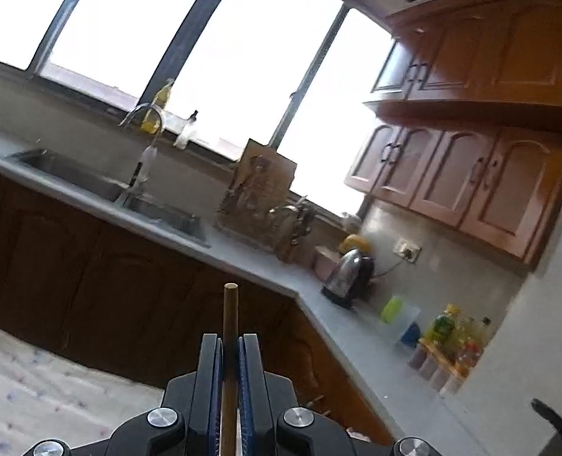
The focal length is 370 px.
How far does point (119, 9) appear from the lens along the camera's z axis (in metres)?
1.518

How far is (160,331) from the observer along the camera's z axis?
121.2 cm

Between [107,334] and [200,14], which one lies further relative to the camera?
[200,14]

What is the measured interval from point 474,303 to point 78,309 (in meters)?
1.439

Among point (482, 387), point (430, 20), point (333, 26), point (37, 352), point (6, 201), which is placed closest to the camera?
point (37, 352)

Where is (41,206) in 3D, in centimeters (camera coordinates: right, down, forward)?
(-73.9, -7.9, 98.4)

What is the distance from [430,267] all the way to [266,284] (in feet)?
2.539

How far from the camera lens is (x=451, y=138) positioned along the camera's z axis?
1.325 m

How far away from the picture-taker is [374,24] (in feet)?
6.334

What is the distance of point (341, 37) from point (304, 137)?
64.1 centimetres

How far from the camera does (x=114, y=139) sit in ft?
5.037

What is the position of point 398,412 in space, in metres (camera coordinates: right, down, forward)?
(0.280, 0.410, 0.738)

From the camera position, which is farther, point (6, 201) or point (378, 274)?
point (378, 274)

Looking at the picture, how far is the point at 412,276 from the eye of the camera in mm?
1624

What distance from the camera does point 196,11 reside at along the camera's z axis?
163.1 cm

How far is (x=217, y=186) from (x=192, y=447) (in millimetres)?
1705

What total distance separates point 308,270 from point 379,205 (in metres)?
0.662

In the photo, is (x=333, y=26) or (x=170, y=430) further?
(x=333, y=26)

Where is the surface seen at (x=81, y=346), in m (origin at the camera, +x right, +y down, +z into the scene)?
(-0.703, 0.420, 1.137)

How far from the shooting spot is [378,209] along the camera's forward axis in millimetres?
2109

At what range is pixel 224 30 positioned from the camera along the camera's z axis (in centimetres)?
171.3

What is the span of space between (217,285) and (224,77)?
43.74 inches

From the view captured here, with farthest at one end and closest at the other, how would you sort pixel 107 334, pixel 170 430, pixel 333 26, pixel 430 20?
pixel 333 26 → pixel 430 20 → pixel 107 334 → pixel 170 430
